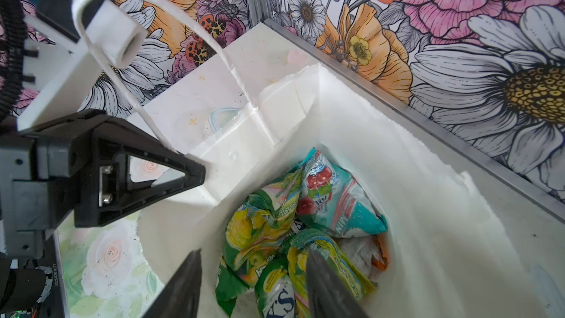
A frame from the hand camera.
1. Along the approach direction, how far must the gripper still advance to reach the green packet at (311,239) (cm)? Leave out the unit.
9.4
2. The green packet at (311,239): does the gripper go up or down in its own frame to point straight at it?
down
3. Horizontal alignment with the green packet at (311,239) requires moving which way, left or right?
right
